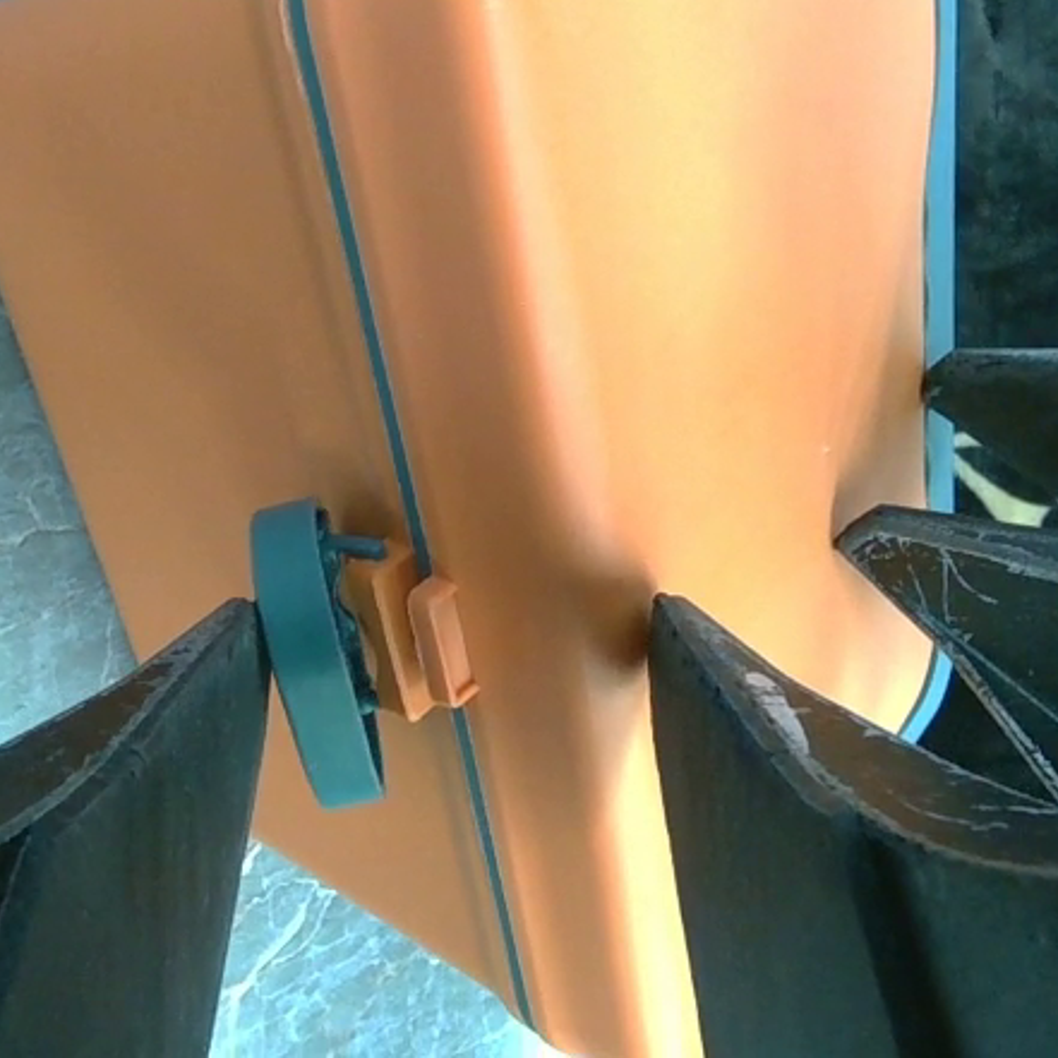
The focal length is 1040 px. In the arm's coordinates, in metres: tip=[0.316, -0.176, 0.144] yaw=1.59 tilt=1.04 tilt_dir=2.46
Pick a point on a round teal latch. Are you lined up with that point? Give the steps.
Round teal latch: at (298, 552)
Where the gripper would land if lowered vertically: (454, 615)
Offset right in the picture ≈ -0.018 m
Offset up in the picture ≈ 0.009 m
Picture right, in the arm's axes = (cos(yaw), sin(yaw)) = (cos(1.59), sin(1.59)) = (-0.019, 1.000)
Picture up, in the arm's axes = (-sin(yaw), cos(yaw)) = (-1.000, -0.019)
Move = offset right * picture right + offset up * picture up = -0.018 * (-0.019, 1.000) + 0.009 * (-1.000, -0.019) = (-0.009, -0.018) m
New position = tip + move = (0.316, -0.176) + (-0.009, -0.018) = (0.307, -0.194) m
Distance to move = sqrt((-0.009)^2 + (-0.018)^2) = 0.02012 m
Lined up (within 0.02 m)? 0.02012 >= 0.02, so no
